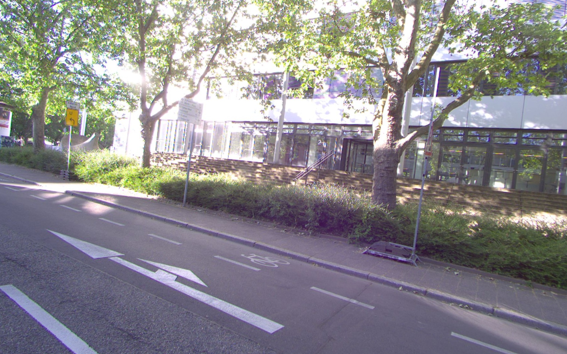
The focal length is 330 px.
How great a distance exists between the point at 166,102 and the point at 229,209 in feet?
24.6

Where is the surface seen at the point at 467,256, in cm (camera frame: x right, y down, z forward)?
(398, 166, 715)

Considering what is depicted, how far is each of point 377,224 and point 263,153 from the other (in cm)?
1851

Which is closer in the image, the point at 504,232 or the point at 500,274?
the point at 500,274

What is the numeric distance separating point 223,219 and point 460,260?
6.38 m

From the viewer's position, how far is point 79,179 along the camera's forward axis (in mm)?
14967

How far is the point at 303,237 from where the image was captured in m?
8.56

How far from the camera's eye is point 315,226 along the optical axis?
29.5ft

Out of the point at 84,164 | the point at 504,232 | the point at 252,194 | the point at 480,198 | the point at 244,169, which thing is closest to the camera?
the point at 504,232

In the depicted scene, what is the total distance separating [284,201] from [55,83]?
18790mm

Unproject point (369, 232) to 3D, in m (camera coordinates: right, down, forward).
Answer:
(2.11, 1.32, 8.10)

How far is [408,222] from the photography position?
8.51 meters

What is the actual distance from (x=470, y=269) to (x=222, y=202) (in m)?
7.13

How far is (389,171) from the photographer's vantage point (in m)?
8.55

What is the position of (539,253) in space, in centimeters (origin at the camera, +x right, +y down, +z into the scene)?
(528, 153, 680)

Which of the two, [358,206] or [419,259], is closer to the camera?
[419,259]

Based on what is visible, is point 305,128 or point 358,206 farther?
point 305,128

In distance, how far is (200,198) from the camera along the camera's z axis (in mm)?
11289

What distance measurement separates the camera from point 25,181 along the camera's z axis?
13750 millimetres

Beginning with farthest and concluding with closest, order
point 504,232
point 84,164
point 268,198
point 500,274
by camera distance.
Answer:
1. point 84,164
2. point 268,198
3. point 504,232
4. point 500,274

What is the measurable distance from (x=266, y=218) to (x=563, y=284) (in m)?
7.00

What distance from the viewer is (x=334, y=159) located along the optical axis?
22.8m

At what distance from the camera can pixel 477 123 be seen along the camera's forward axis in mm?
18265
